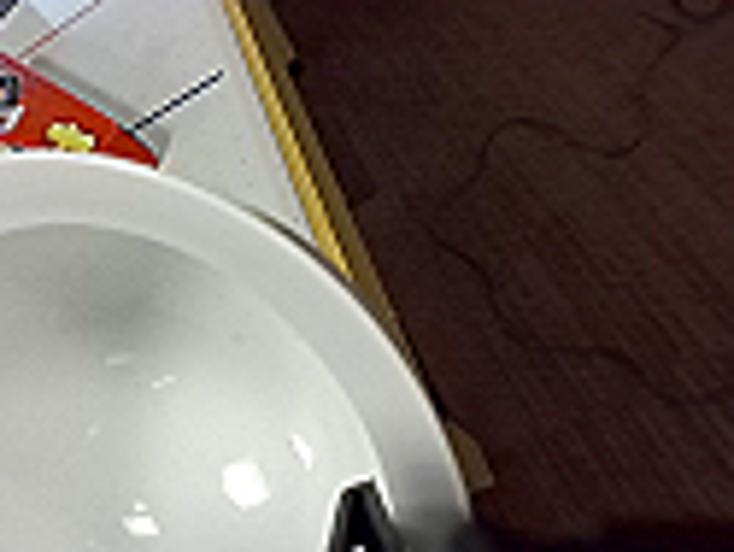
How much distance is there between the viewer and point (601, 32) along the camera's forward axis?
1.129 meters

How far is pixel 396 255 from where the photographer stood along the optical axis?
3.982 feet

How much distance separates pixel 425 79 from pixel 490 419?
0.782 m

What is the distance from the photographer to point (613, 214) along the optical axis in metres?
1.043

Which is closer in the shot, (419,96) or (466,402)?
(466,402)

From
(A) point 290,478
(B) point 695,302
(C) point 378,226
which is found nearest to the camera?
(A) point 290,478

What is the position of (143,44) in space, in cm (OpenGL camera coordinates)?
(-22.2, 23.1, -51.1)

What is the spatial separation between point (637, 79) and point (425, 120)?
1.385ft

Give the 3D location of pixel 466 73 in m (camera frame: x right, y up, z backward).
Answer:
(0.224, 0.461, -1.227)

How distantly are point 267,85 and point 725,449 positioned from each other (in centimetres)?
91.7

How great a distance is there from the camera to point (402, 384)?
0.119 m

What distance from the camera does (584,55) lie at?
1.130 meters

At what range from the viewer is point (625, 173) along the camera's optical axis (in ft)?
3.443

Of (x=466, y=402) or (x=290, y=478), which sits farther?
(x=466, y=402)

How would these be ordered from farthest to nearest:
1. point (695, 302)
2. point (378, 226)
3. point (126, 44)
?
point (378, 226) > point (695, 302) > point (126, 44)

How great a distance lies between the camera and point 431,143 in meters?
1.225

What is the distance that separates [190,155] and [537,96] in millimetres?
908

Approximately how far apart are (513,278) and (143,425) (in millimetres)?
996

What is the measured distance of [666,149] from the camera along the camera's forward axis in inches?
40.64

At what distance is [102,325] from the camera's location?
0.150 m

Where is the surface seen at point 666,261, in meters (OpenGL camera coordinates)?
(0.531, 0.026, -0.995)

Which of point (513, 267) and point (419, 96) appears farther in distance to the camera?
point (419, 96)

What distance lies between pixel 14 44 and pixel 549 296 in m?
0.943
